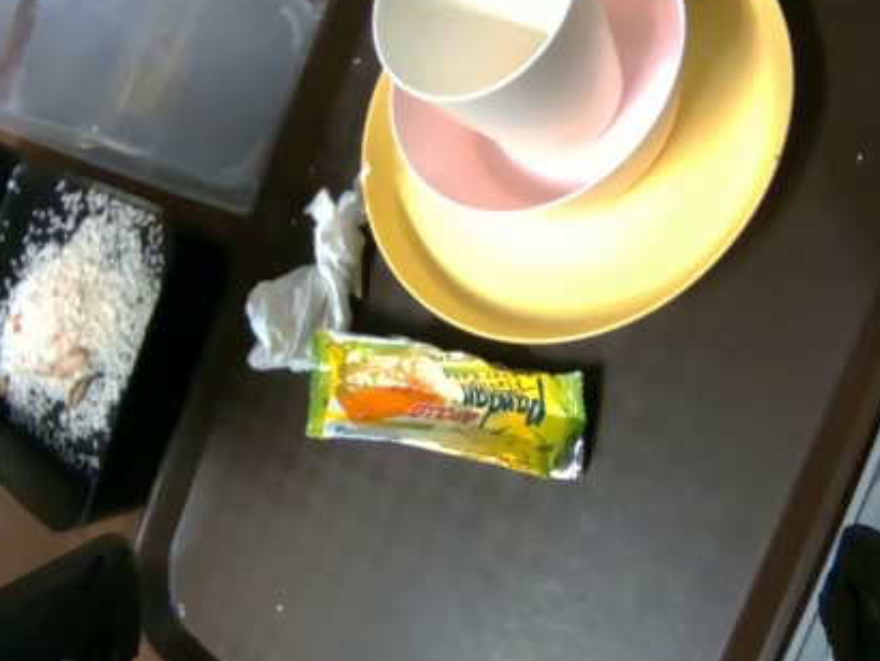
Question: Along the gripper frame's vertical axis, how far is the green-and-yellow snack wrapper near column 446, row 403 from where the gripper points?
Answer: down 81 millimetres

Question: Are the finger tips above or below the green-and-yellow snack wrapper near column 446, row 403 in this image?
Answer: below

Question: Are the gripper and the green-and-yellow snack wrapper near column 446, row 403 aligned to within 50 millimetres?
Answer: no

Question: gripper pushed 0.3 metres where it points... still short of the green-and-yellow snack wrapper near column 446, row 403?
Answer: no

